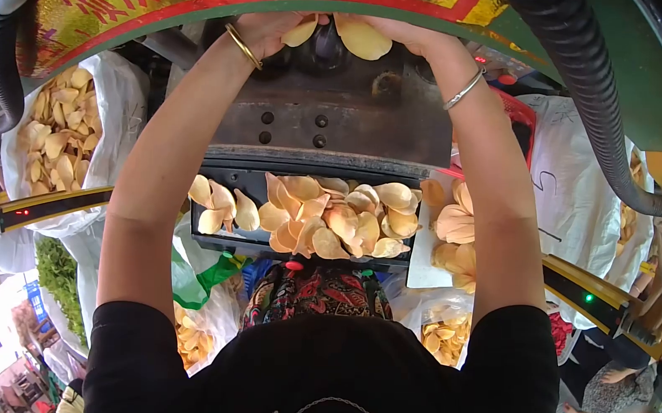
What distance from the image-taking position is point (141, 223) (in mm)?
182

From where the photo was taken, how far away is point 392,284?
0.854 metres

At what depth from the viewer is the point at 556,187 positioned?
0.362 metres

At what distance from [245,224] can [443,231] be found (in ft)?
1.382

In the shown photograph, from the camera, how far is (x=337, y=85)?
29.5 cm

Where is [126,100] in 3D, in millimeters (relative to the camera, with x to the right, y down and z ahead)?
(-407, -223, 363)

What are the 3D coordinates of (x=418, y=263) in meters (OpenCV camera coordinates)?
(0.211, 0.135, 0.582)

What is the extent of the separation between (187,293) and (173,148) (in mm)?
612

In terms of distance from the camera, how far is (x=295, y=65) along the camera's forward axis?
296 mm

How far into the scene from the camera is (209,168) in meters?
0.514

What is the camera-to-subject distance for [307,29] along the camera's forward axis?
231 mm

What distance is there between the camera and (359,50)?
264mm

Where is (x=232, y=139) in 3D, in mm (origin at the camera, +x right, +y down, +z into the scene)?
(-157, -110, 384)

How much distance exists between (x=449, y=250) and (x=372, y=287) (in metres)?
0.194

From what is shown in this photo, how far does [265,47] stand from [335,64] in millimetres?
124

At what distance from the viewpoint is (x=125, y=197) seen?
175 mm
